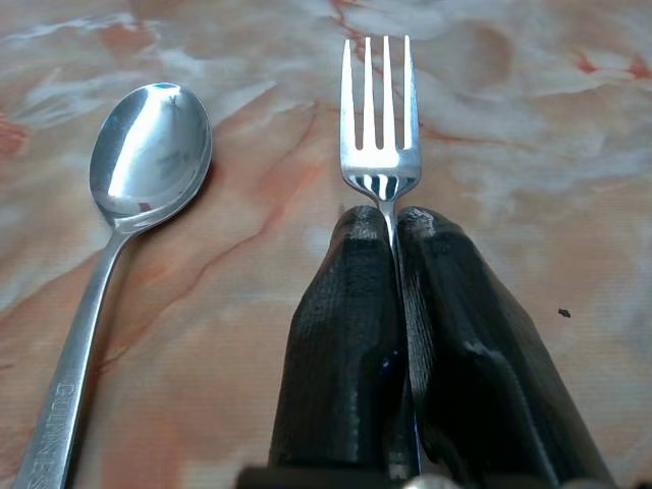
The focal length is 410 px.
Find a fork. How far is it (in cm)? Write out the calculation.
Position in the image: (385, 172)
Edges: (341, 164), (421, 164)
Apparent size = 421 - 341 = 80 px
True size ≈ 2.7 cm
Distance from the camera = focal length · true size / apparent size = 410 · 2.7 / 80 = 13.8 cm
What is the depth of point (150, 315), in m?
0.115
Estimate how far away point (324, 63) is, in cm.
19.7
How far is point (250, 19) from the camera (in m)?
0.228
